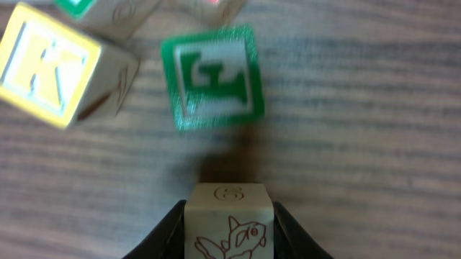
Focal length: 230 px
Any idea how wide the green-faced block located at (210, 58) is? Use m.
0.029 meters.
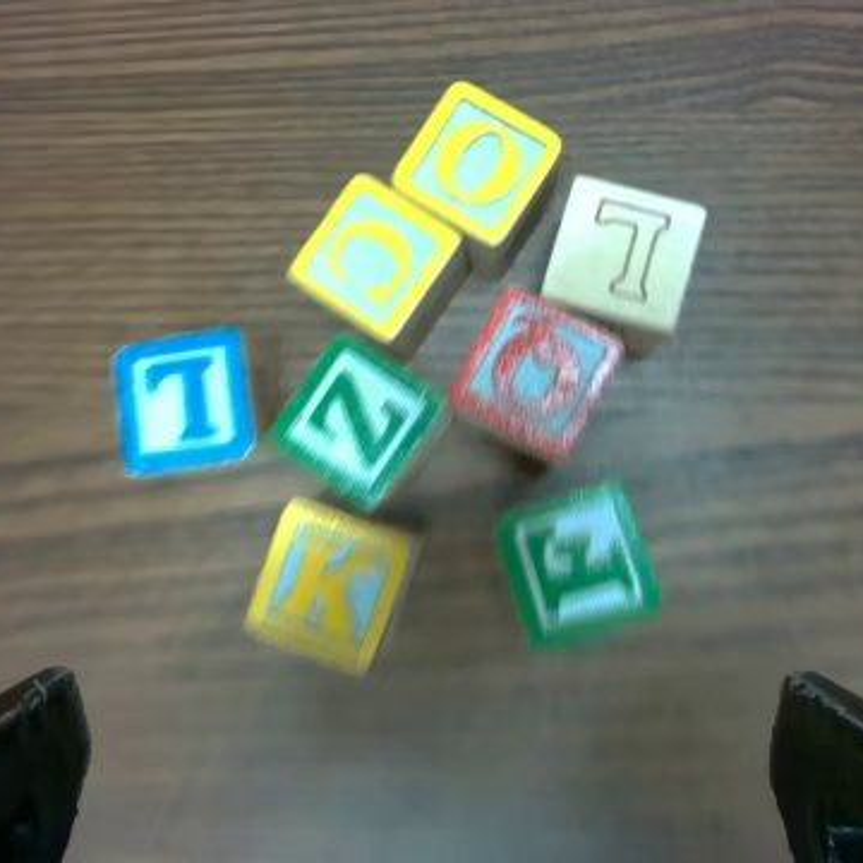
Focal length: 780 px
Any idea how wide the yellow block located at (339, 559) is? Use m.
0.030 meters.
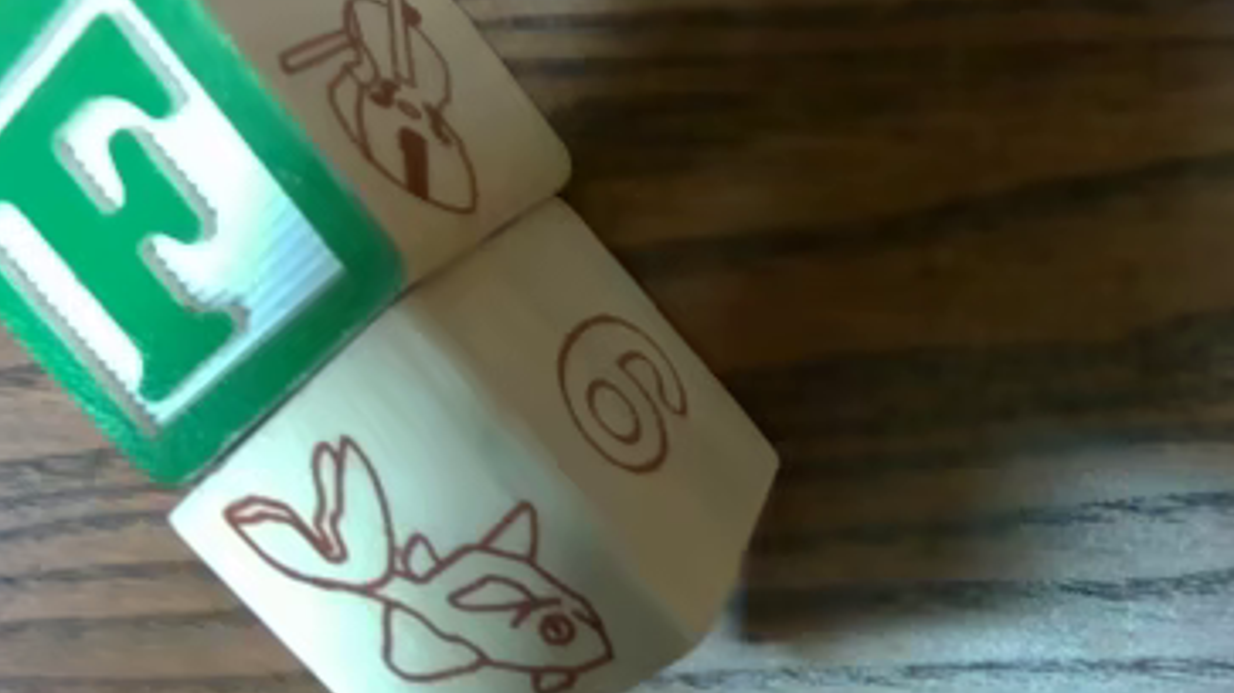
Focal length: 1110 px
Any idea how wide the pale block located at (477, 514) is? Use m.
0.036 meters.
